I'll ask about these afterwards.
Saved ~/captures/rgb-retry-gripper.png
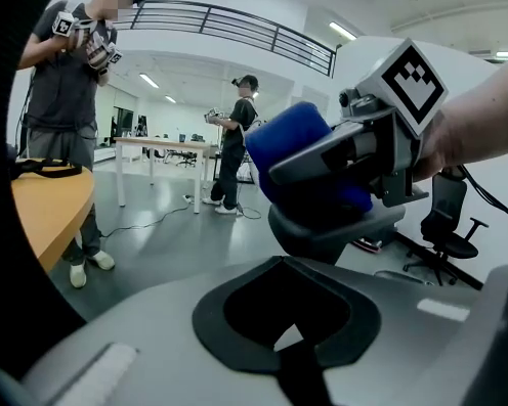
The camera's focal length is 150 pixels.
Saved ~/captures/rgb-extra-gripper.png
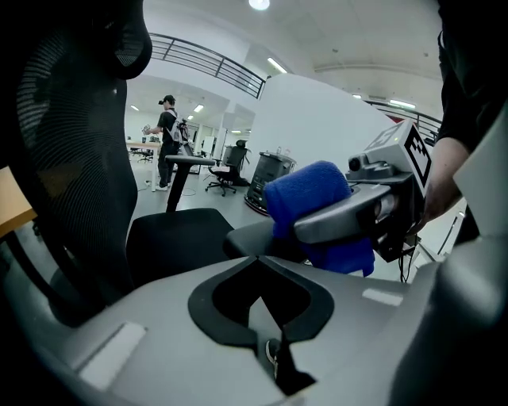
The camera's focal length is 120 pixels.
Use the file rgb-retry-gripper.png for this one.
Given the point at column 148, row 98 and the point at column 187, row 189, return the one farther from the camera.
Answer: The point at column 148, row 98.
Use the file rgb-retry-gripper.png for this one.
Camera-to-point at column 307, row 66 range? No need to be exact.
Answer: 8 ft.
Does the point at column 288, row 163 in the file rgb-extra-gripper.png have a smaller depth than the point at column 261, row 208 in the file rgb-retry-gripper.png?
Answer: Yes.
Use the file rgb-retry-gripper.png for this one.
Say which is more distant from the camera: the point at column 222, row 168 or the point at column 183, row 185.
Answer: The point at column 183, row 185.
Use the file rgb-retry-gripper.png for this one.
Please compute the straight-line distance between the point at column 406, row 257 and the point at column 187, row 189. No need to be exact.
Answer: 10 ft.
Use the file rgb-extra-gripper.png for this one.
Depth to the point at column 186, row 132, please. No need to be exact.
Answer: 5 ft.
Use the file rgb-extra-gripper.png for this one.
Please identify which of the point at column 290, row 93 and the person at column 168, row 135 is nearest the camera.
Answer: The person at column 168, row 135.
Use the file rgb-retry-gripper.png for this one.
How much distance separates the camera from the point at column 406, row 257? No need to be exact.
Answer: 4 ft.
